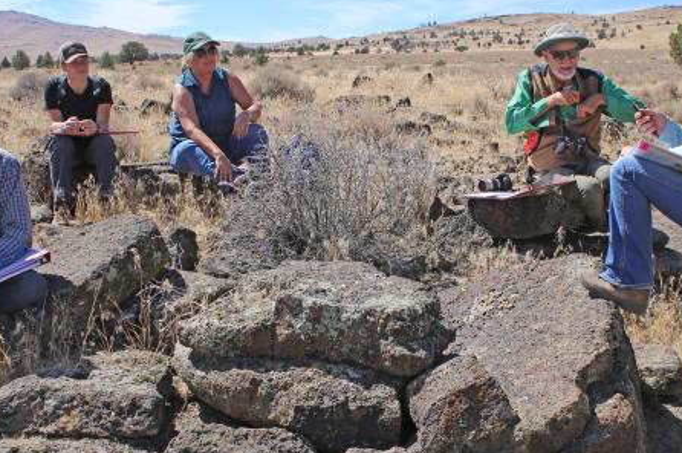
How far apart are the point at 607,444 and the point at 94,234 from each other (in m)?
3.13

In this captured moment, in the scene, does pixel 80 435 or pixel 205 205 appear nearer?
pixel 80 435

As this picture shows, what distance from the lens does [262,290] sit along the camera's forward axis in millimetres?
3874

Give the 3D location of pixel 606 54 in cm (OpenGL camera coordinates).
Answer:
(1342, 869, -4514)

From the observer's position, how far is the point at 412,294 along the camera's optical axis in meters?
3.65

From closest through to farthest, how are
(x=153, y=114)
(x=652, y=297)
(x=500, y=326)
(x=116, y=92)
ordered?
(x=500, y=326), (x=652, y=297), (x=153, y=114), (x=116, y=92)

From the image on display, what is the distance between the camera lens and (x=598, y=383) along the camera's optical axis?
3487mm

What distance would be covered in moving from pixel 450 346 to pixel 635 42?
60853 mm

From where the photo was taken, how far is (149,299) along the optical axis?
4.60 m

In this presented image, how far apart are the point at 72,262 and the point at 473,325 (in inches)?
87.8

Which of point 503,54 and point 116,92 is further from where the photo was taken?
point 503,54

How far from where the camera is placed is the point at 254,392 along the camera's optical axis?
3524 millimetres

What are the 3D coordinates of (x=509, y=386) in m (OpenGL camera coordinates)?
(0.68, -0.64, -3.52)

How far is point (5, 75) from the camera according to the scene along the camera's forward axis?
30.6 m

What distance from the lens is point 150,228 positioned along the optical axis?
16.0ft

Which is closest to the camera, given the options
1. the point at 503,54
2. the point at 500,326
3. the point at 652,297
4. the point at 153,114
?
the point at 500,326

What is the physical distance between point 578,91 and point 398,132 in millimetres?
5895

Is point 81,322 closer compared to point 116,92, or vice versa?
point 81,322

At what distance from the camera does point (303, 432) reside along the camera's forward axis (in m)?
3.43

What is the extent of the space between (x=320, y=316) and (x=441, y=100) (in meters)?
15.1

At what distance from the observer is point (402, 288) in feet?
12.2

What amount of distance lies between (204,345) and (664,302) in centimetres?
306

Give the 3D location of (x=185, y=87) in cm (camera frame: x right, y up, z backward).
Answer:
(-126, 112, -716)
